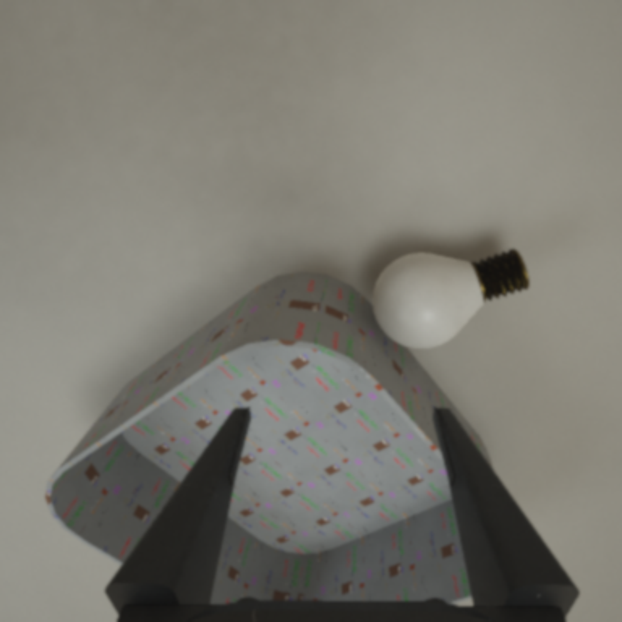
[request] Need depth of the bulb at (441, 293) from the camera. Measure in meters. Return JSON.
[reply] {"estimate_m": 0.212}
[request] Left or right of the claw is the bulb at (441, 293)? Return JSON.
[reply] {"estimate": "right"}
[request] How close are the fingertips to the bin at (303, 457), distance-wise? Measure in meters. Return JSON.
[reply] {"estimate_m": 0.226}
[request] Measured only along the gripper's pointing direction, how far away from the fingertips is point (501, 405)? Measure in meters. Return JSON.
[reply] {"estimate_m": 0.128}
